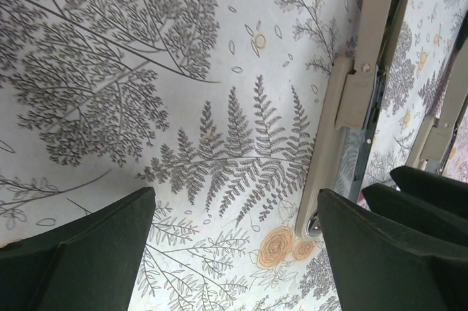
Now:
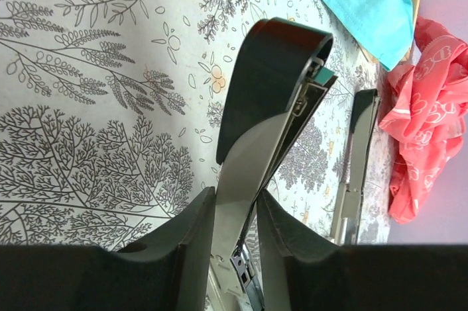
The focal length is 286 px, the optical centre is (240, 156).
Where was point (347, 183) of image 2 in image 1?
[435, 118]
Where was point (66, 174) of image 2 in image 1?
out of view
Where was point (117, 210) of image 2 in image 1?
[108, 38]
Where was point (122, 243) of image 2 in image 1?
[116, 85]
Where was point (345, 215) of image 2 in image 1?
[425, 155]
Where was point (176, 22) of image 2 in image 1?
out of view
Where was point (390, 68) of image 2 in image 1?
out of view
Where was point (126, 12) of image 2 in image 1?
out of view
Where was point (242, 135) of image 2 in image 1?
out of view
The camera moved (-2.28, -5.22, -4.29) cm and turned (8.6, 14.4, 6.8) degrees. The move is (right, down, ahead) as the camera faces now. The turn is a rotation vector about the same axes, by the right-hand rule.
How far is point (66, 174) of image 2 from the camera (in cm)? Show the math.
In image 1: out of view, so can't triangulate
Estimated depth ≈ 12.6 cm
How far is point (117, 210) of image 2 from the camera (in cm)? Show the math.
In image 1: (108, 38)
Lens distortion: small
Corrected for the turn = (108, 38) rotated by (-8.6, -14.4, -6.8) degrees = (4, 93)
Parallax in y = 93 − 210 = -117 px
Pixels from centre = 93 − 156 = -63 px
Depth = (focal length × move down − pixels from centre × move ahead) ÷ parallax = (286 × (-5.22) − (-63) × (-4.29)) ÷ (-117) = (-1492.92 − 270.27) ÷ (-117) = -1763.19 ÷ (-117) = 15.1 cm
